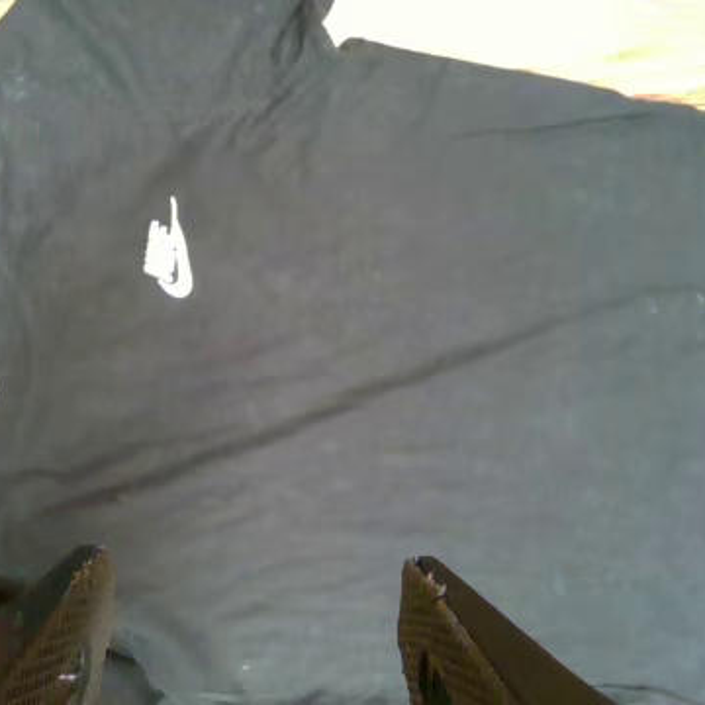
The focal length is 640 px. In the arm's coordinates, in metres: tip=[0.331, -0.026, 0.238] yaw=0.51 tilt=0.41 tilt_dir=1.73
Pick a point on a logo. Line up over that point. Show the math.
Logo: at (169, 271)
Spot straight below the gripper: (187, 384)
Offset right in the image ≈ -0.010 m
Offset up in the image ≈ 0.060 m
Image right, in the arm's axes = (cos(yaw), sin(yaw)) = (cos(0.51), sin(0.51)) = (0.873, 0.488)
Image up, in the arm's axes = (-sin(yaw), cos(yaw)) = (-0.488, 0.873)
Move = offset right * image right + offset up * image up = -0.010 * (0.873, 0.488) + 0.060 * (-0.488, 0.873) = (-0.038, 0.047) m
Goal = tip + move = (0.331, -0.026) + (-0.038, 0.047) = (0.293, 0.021) m
Length of the move = sqrt((-0.038)^2 + 0.047^2) = 0.060 m
Lined up already (within 0.02 m)? 0.060 >= 0.02, so no
